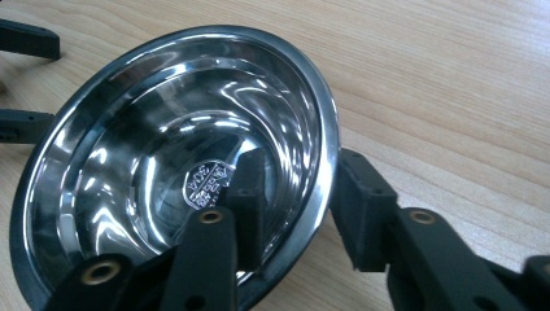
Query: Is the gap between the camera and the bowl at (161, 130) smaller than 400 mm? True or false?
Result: true
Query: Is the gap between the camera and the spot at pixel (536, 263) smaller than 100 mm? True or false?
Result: true
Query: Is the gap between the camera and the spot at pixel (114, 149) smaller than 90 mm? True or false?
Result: false
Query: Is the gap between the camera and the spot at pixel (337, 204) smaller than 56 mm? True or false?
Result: false
